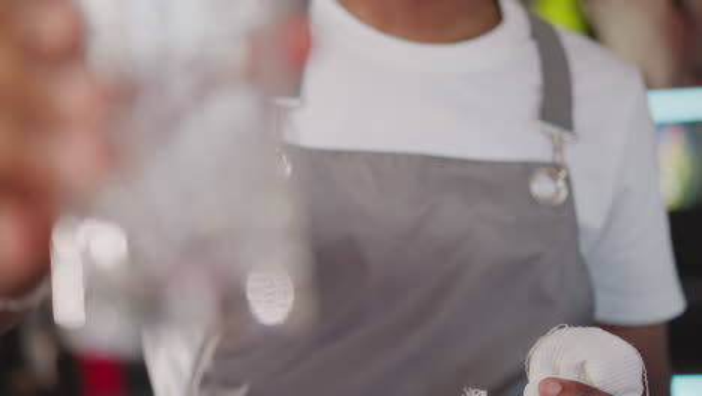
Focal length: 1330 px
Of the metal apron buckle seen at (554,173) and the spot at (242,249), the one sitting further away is the metal apron buckle seen at (554,173).
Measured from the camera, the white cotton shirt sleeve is 4 feet away.
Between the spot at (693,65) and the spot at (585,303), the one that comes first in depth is the spot at (585,303).
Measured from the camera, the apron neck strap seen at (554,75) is 4 feet away.
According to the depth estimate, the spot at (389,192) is 4 feet from the camera.
